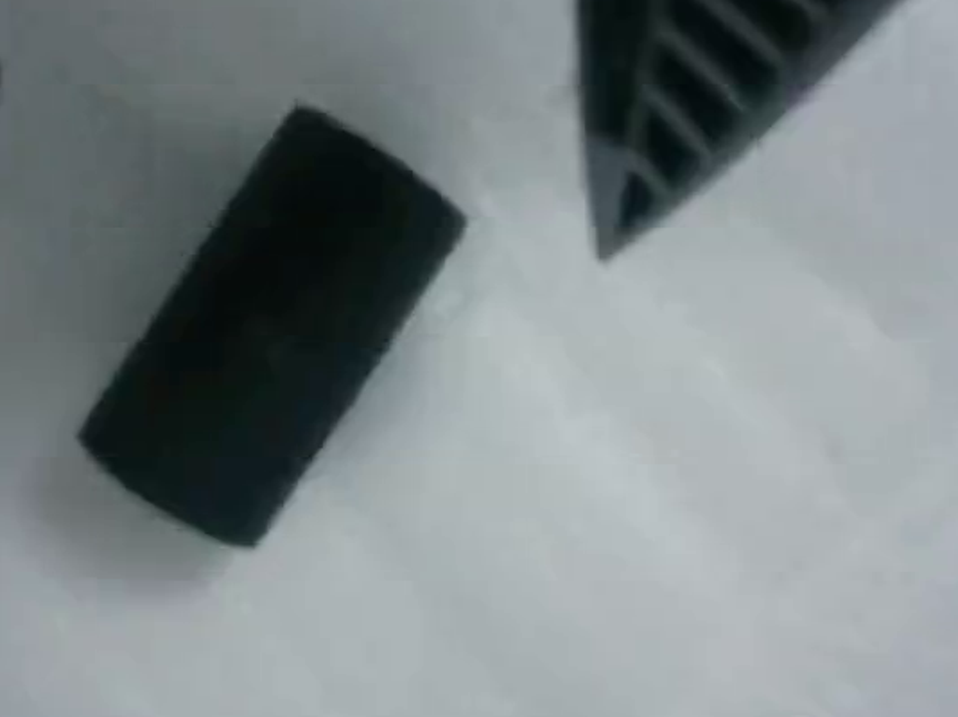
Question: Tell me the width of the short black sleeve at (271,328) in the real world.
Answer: around 3.6 cm

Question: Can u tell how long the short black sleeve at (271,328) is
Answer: around 6.8 cm

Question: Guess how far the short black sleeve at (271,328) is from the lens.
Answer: around 13.1 cm

